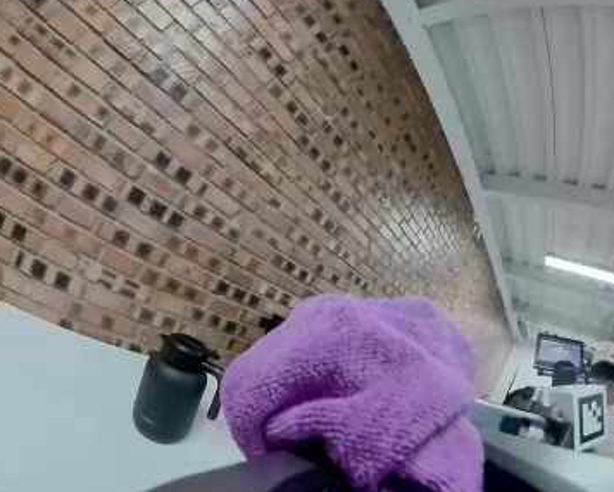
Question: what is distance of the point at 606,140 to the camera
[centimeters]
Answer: about 94.3 centimeters

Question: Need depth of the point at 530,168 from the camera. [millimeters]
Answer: about 1620 millimeters

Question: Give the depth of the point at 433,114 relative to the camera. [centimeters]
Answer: about 139.6 centimeters

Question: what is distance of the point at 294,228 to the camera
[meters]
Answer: about 1.069 meters

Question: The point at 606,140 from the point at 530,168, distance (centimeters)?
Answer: about 68.5 centimeters

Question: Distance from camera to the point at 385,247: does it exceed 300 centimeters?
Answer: no

